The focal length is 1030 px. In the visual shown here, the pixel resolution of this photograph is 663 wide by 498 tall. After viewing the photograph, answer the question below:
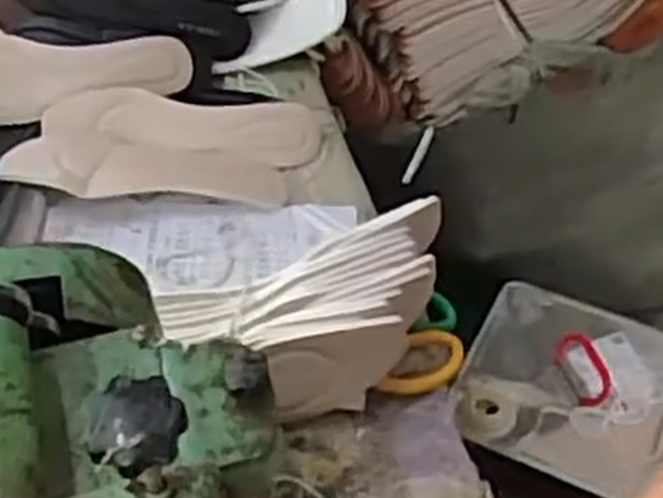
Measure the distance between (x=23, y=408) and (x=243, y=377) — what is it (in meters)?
0.10

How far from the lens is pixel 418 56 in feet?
3.31

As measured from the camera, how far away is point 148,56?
93.6 cm

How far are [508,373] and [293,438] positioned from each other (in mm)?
527

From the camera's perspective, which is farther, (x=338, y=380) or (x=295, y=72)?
(x=295, y=72)

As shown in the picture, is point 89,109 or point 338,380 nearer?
point 338,380

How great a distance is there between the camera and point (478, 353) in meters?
1.18

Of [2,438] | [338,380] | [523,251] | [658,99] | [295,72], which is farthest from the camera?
[523,251]

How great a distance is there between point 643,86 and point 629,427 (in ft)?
1.23

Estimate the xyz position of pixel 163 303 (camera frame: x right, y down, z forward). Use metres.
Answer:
(-0.118, 0.038, 0.723)

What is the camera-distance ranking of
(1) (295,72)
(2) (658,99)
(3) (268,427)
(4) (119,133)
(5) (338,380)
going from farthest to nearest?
(2) (658,99)
(1) (295,72)
(4) (119,133)
(5) (338,380)
(3) (268,427)

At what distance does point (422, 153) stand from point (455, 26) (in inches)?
5.72

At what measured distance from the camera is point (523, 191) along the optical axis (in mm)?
1193

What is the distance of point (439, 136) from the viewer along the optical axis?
3.537 ft

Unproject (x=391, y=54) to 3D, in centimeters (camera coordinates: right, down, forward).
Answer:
(6.1, -19.7, 104.0)

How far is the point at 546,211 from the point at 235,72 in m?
0.45

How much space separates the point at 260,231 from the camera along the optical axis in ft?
2.84

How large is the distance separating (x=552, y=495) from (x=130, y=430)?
832 mm

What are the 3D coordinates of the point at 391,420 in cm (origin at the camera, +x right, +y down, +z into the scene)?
(4.3, 12.3, 75.3)

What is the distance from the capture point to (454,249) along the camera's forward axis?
4.120 feet

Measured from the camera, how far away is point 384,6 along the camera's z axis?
97.5 centimetres

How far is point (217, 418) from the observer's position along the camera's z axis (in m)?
0.49

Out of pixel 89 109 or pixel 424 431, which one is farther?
pixel 89 109
